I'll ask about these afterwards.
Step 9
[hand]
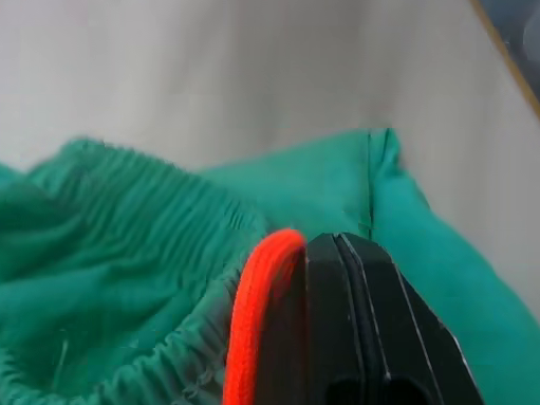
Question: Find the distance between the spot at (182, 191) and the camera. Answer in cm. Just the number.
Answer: 11.9

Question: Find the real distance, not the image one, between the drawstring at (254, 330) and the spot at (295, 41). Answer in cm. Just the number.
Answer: 14.1

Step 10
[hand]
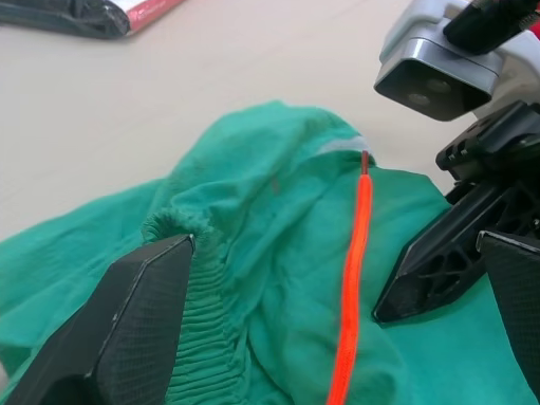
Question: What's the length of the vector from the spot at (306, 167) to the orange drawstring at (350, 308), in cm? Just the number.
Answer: 7.3

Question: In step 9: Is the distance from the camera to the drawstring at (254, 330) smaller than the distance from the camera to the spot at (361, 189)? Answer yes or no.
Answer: Yes

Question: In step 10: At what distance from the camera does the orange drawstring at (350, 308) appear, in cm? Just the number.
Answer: 15.2

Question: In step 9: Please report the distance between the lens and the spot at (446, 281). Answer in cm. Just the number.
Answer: 12.1

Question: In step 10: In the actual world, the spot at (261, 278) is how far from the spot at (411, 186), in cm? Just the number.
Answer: 8.2

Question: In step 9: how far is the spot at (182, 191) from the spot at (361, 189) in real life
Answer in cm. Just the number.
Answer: 5.8

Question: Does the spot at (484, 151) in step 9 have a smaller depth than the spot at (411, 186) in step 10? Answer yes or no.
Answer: Yes

